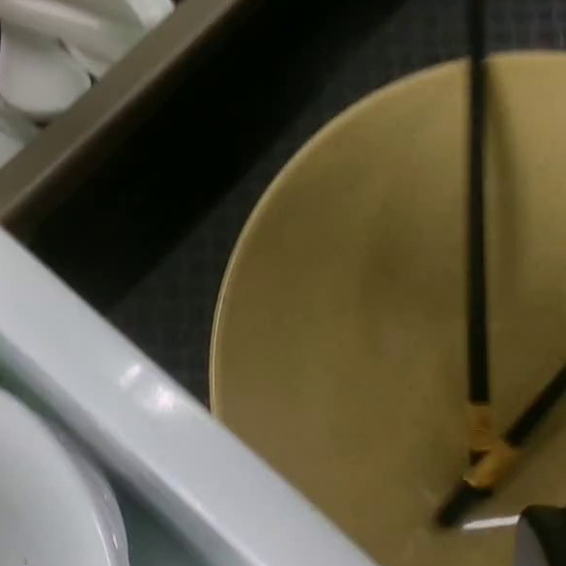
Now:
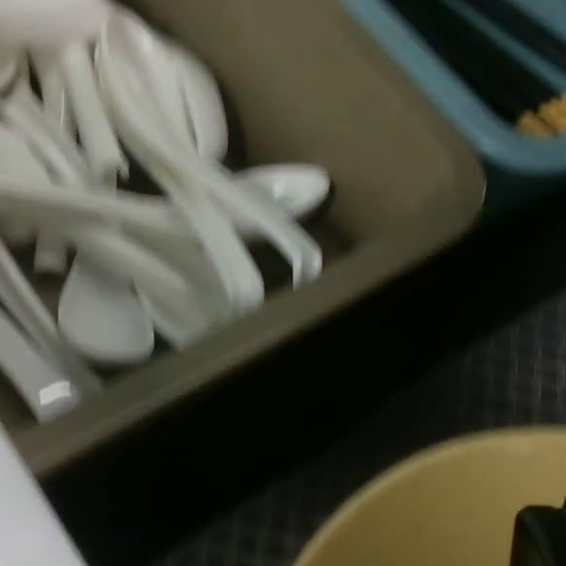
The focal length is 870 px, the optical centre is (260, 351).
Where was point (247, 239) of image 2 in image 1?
out of view
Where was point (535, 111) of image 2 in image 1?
out of view
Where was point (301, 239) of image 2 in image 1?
out of view
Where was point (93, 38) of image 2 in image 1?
out of view
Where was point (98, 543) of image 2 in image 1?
[96, 276]
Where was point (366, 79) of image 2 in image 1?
out of view
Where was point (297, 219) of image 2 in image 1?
out of view
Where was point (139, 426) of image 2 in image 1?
[83, 157]
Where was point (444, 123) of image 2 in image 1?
out of view
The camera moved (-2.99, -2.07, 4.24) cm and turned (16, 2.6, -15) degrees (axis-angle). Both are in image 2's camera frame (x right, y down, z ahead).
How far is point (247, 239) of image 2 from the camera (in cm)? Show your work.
Same point in image 1: out of view, so can't triangulate
Estimated depth: about 37.1 cm
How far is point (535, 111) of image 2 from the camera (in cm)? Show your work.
Same point in image 1: out of view, so can't triangulate
Estimated depth: about 46.9 cm
